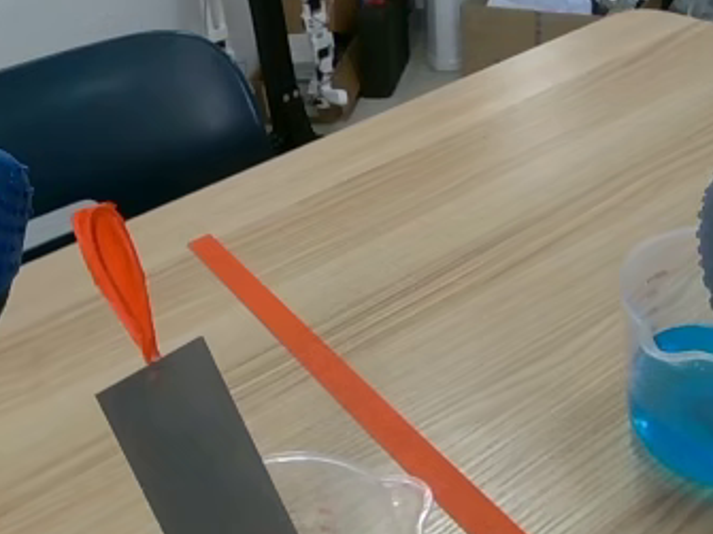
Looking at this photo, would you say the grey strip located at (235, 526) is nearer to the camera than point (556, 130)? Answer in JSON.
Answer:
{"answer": true}
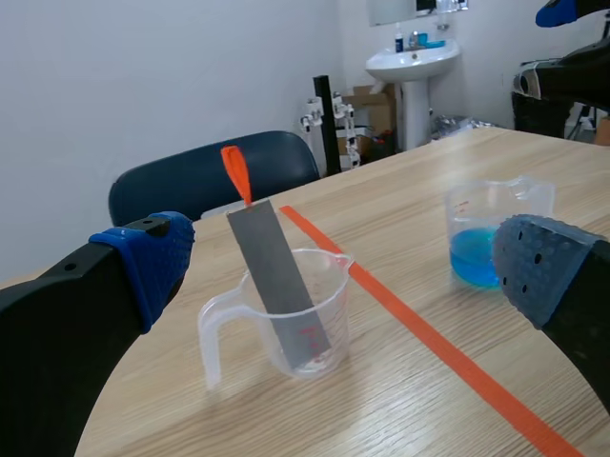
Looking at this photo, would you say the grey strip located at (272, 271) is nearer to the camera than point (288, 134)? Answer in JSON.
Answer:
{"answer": true}
